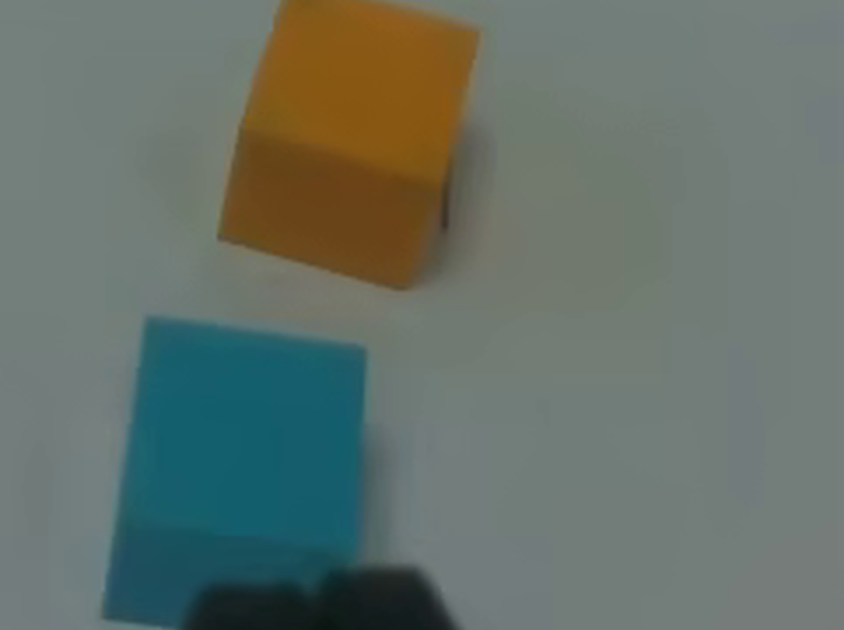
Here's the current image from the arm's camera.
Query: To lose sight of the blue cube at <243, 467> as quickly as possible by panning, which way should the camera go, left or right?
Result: right
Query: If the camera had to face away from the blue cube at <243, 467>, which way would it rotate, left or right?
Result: right
